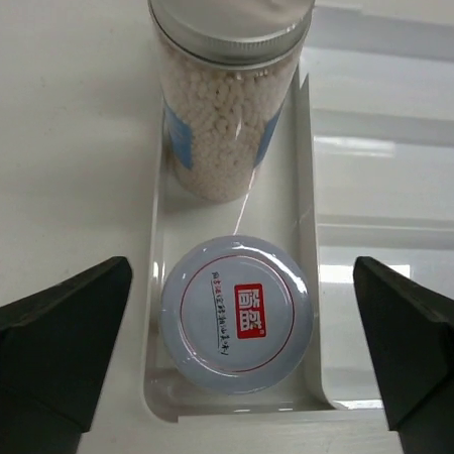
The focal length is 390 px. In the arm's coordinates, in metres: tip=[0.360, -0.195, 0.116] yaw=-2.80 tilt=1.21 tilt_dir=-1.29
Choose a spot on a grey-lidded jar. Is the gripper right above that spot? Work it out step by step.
Grey-lidded jar: at (232, 30)
Spot straight below the gripper: (237, 270)
Offset right in the picture ≈ -0.009 m
Offset up in the picture ≈ 0.066 m
Picture right, in the arm's axes = (cos(yaw), sin(yaw)) = (cos(-2.80), sin(-2.80)) = (-0.942, -0.335)
Picture up, in the arm's axes = (-sin(yaw), cos(yaw)) = (0.335, -0.942)
Move = offset right × picture right + offset up × picture up = -0.009 × (-0.942, -0.335) + 0.066 × (0.335, -0.942) = (0.031, -0.059) m
New position = tip + move = (0.360, -0.195) + (0.031, -0.059) = (0.391, -0.254) m
Distance to move = √(0.031² + (-0.059)²) = 0.067 m
Lined up (within 0.02 m)? 0.067 ≥ 0.02, so no
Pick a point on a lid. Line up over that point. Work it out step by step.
Lid: at (236, 318)
Spot straight below the gripper: (237, 270)
Offset right in the picture ≈ 0.001 m
Offset up in the picture ≈ -0.018 m
Picture right, in the arm's axes = (cos(yaw), sin(yaw)) = (cos(-2.80), sin(-2.80)) = (-0.942, -0.335)
Picture up, in the arm's axes = (-sin(yaw), cos(yaw)) = (0.335, -0.942)
Move = offset right × picture right + offset up × picture up = 0.001 × (-0.942, -0.335) + (-0.018) × (0.335, -0.942) = (-0.007, 0.017) m
New position = tip + move = (0.360, -0.195) + (-0.007, 0.017) = (0.353, -0.178) m
Distance to move = √((-0.007)² + 0.017²) = 0.018 m
Lined up to begin with (within 0.02 m)? 0.018 < 0.02, so yes
